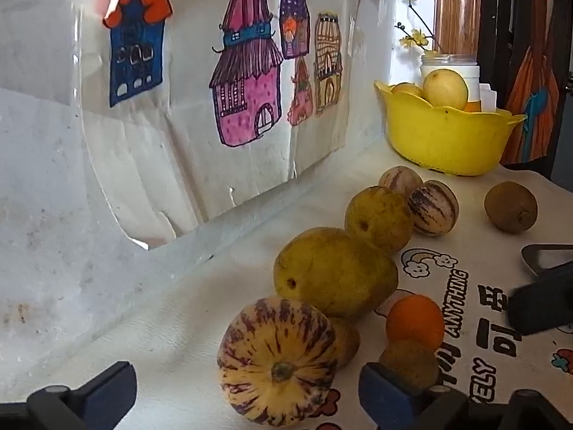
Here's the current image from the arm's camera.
Would light from a torch held at the brown kiwi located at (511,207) have to travel right or left across the picture to reach the striped melon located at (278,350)?
left
If I push the brown kiwi from its left side, will it move away from the centre or toward the centre of the photo?
away from the centre
Would the striped melon need a longer hook than the brown kiwi to pull it in to the camera?
no
